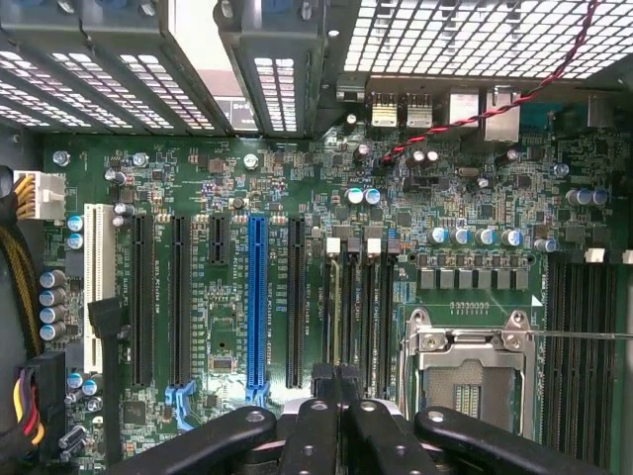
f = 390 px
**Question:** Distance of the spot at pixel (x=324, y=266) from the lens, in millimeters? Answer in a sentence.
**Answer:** It's roughly 210mm from the lens.

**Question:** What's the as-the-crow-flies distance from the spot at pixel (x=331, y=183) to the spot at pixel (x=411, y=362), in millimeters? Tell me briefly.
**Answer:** Approximately 107mm.

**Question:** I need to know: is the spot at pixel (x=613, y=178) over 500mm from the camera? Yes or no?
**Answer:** no

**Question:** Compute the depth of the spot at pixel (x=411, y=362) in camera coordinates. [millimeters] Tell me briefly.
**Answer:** Roughly 213mm.

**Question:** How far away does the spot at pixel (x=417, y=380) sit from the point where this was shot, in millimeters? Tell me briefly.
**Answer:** Looks like 212mm.

